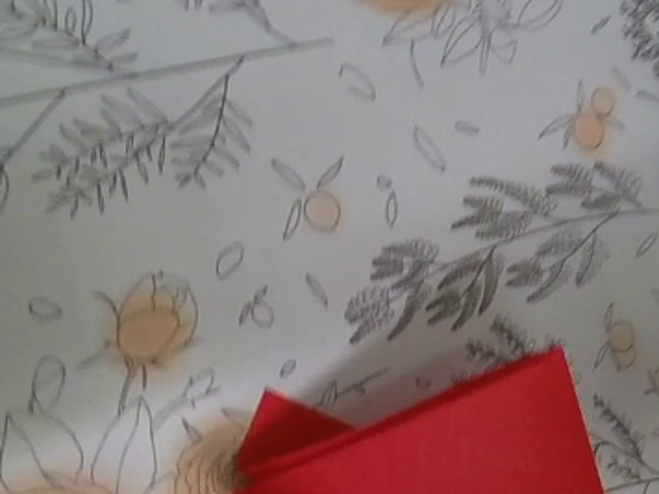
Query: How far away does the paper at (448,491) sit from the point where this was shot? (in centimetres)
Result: Maybe 16.1 cm.
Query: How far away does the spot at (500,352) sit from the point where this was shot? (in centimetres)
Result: Maybe 18.8 cm.
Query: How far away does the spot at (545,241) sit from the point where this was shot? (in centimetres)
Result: Maybe 19.9 cm.
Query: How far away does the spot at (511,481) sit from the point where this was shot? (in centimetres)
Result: Maybe 16.6 cm.
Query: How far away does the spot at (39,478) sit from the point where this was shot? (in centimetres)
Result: Maybe 13.7 cm.
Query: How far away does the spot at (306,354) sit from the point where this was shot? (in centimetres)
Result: Maybe 16.5 cm.
